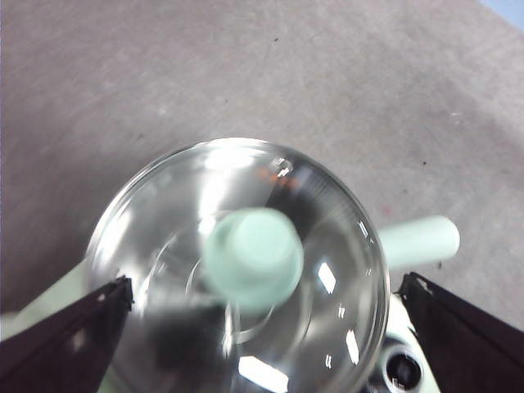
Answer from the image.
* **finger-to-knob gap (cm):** 3
